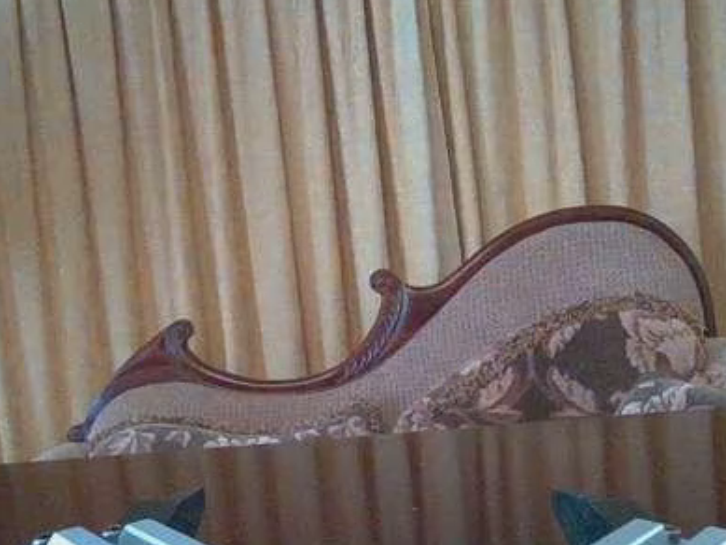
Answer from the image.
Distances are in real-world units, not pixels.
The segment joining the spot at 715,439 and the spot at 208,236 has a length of 205.9 centimeters.
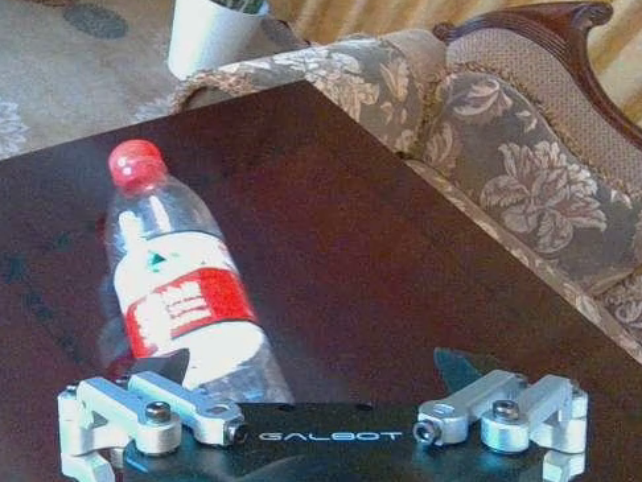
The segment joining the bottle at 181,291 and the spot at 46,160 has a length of 16.8 centimeters.
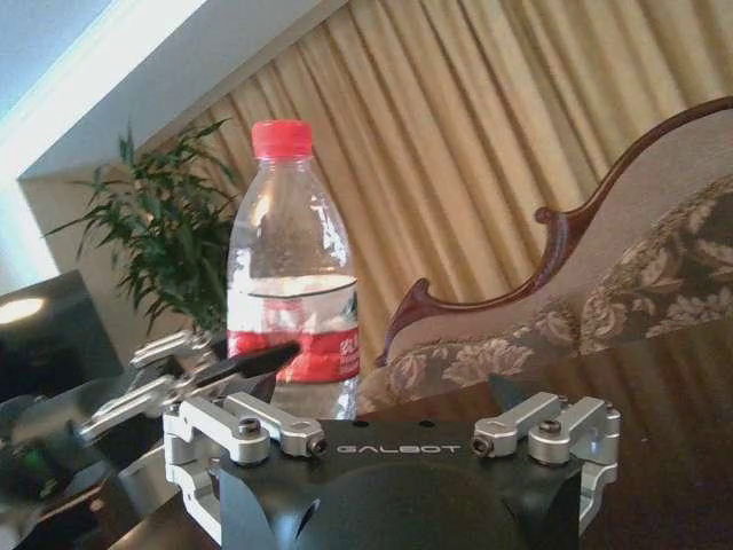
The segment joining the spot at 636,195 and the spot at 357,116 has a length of 146.0 centimeters.
